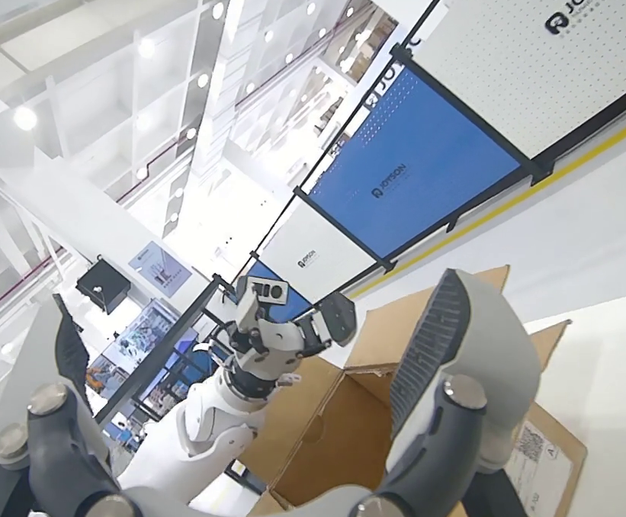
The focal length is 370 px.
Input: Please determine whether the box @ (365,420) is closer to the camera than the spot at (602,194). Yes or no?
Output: yes
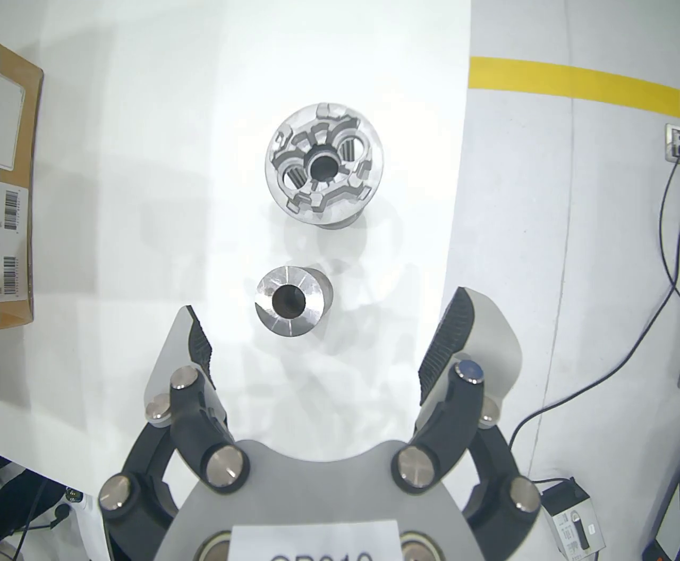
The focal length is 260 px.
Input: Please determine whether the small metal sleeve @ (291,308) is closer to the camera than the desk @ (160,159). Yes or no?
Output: yes
